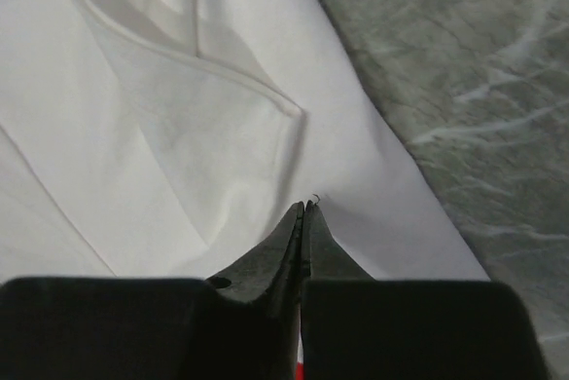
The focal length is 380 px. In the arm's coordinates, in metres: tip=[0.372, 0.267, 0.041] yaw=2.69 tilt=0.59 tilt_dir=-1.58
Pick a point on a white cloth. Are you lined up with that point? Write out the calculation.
White cloth: at (182, 96)
Going straight down, the gripper lands at: (314, 199)
Error right in the picture ≈ -0.052 m
Error up in the picture ≈ 0.043 m
Picture right, in the arm's axes = (cos(yaw), sin(yaw)) = (cos(2.69), sin(2.69)) = (-0.900, 0.436)
Picture up, in the arm's axes = (-sin(yaw), cos(yaw)) = (-0.436, -0.900)
Move = error right × picture right + error up × picture up = -0.052 × (-0.900, 0.436) + 0.043 × (-0.436, -0.900) = (0.028, -0.061) m
Goal = tip + move = (0.372, 0.267) + (0.028, -0.061) = (0.400, 0.206) m
Length of the move = √(0.028² + (-0.061)²) = 0.067 m
Lined up (within 0.02 m)? 0.067 ≥ 0.02, so no
